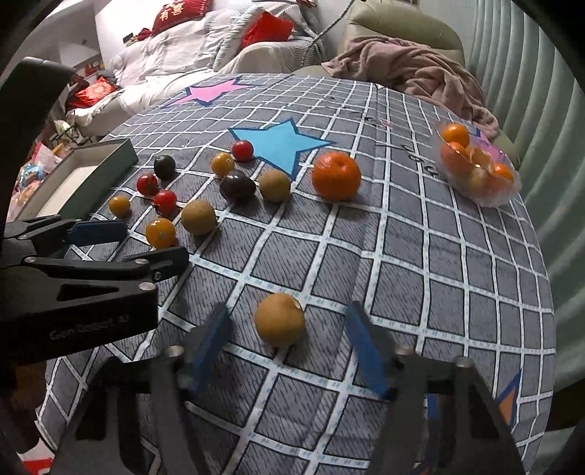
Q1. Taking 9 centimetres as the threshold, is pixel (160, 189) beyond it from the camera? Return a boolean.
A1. True

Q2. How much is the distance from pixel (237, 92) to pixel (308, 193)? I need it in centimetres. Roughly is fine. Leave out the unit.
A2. 35

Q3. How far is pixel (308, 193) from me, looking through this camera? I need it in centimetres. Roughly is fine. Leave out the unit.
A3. 18

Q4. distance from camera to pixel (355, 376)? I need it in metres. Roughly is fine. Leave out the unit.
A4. 0.10

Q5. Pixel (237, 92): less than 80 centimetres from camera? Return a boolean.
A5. True

